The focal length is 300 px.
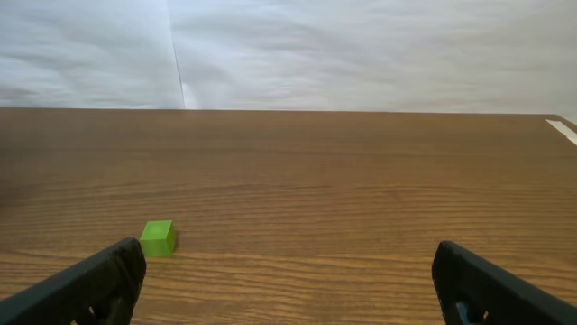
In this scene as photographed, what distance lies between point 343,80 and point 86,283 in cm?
58.4

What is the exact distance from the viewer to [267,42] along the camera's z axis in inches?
21.96

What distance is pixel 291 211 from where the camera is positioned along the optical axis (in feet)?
1.20

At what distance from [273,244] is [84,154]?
0.37 m

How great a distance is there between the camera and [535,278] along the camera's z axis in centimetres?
28.8

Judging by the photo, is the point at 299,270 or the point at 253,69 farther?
the point at 253,69

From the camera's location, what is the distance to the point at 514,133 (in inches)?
21.81

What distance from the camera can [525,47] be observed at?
1.811ft

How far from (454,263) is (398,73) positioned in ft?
1.87

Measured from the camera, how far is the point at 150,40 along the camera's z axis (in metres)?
0.56

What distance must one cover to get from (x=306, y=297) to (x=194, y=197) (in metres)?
0.20

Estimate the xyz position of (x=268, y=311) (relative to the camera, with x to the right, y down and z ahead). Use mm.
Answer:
(-18, 128, 257)

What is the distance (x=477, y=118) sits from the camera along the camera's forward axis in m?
0.61

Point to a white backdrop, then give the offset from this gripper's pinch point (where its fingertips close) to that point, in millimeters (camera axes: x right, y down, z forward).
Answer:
[361, 54], offset (141, -243, 468)

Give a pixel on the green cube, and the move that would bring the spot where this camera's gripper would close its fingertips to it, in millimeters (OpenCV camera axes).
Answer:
(159,238), offset (-131, 44, 196)

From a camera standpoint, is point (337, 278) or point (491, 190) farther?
point (491, 190)

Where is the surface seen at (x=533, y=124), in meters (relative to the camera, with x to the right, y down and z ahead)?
(0.494, -0.084, 0.589)

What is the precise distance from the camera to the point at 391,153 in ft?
1.60

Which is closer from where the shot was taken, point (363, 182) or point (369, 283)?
point (369, 283)
